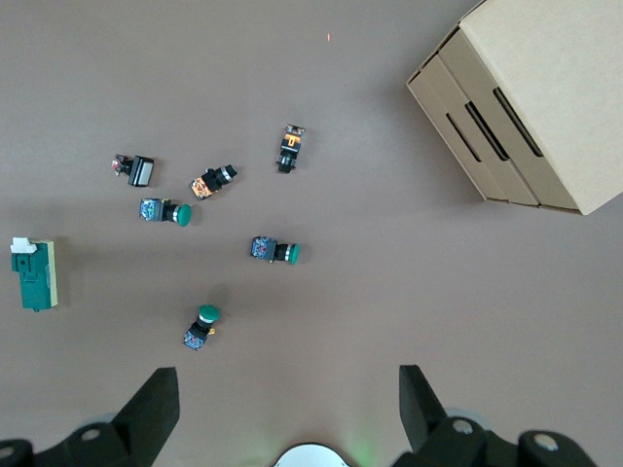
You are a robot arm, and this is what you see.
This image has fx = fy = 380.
Operator: Is the separation between pixel 244,316 and the camera under 29 cm? (Y/N)
Robot: N
Operator: Quick one: pixel 92,399 nearer the lens than pixel 274,15? (Y/N)
Robot: N
Operator: distance camera pixel 479,216
Round it.
Robot: 65 cm
Operator: Determine the distance from pixel 201,266 to pixel 244,316. Round it.
Robot: 12 cm
Operator: Less than 100 cm from the camera: is that where pixel 201,266 is? (Y/N)
Robot: Y
Operator: Please report the distance between the lens and pixel 110,119. Round it.
Robot: 64 cm
Operator: What's the depth of pixel 273,412 in this frame? Round it.
Robot: 72 cm
Operator: how far away is pixel 110,119 from pixel 274,15
Round it.
Robot: 33 cm
